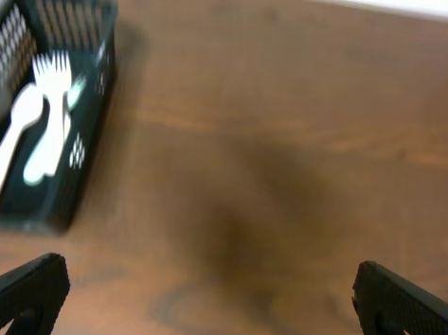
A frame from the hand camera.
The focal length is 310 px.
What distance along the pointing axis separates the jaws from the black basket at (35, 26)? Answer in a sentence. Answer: Only counting the approach direction, the black basket at (35, 26) is forward of the fingertip plane by 36.3 cm.
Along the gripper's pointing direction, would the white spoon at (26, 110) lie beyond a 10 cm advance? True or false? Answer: true
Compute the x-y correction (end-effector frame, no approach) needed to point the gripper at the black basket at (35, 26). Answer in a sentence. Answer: Relative to where the gripper currently aims, the black basket at (35, 26) lies 22.7 cm to the left and 7.5 cm up.
